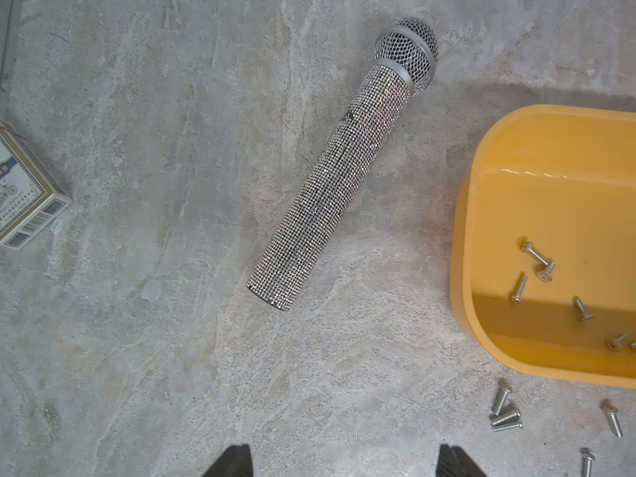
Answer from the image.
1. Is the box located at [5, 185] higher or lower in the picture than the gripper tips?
Higher
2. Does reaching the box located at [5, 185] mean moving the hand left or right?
Left
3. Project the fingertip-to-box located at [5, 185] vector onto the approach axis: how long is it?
19 cm
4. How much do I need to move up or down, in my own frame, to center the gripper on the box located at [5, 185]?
3 cm up
